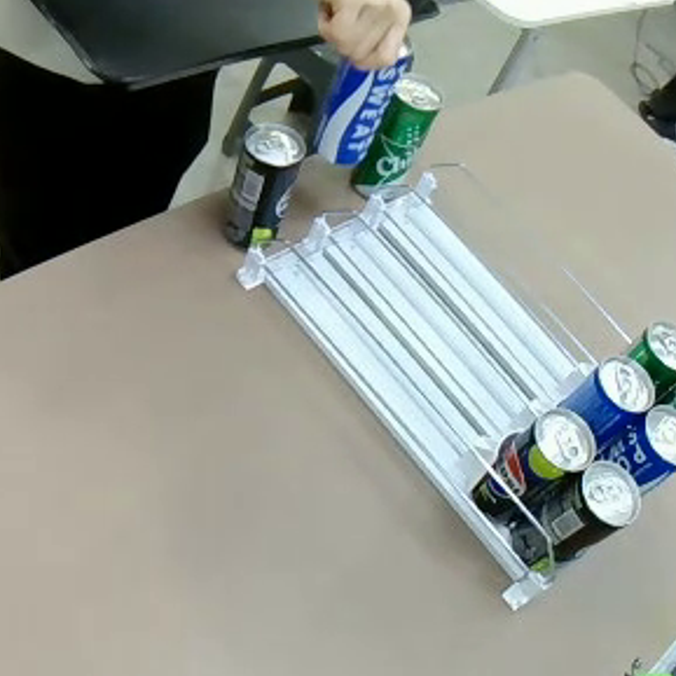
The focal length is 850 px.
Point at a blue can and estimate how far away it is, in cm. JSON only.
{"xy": [656, 443], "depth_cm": 61.4}
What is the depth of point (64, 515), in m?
0.601
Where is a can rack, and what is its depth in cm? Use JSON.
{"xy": [438, 335], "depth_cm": 77.2}
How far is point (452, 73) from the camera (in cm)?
259.2
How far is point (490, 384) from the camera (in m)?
0.767
